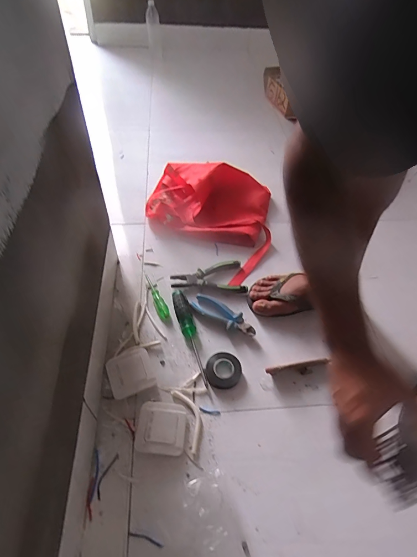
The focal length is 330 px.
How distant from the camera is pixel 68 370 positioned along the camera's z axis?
17.39 inches

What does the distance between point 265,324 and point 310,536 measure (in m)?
0.36

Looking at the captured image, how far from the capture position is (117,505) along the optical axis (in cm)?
49.2

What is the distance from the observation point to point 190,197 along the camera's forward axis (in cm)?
92.3

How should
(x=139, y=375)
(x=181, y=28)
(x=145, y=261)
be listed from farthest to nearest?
(x=181, y=28)
(x=145, y=261)
(x=139, y=375)

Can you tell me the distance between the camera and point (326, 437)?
0.56m

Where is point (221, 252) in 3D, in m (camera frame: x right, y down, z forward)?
(0.033, -0.067, 0.850)

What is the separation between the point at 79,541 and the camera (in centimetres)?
46.4

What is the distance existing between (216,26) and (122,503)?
2.56 m

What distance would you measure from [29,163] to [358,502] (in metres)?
0.64

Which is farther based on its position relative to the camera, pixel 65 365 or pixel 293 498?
pixel 293 498

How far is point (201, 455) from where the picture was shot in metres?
0.54

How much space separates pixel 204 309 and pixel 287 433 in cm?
28.7

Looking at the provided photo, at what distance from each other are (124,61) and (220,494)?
1898 millimetres

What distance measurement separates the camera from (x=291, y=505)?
1.652ft

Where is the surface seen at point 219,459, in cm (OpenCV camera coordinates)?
(1.8, 29.5, 54.0)

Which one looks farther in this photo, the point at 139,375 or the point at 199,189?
the point at 199,189

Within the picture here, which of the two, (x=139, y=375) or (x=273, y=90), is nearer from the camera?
(x=139, y=375)

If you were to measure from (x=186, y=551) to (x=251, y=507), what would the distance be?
10.9 cm

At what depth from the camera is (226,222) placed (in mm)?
886

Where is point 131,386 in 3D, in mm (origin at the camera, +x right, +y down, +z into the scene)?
(-138, 193, 592)

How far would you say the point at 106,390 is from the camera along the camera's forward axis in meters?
0.60

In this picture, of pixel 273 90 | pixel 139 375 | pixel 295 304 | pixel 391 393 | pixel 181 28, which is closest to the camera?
pixel 391 393
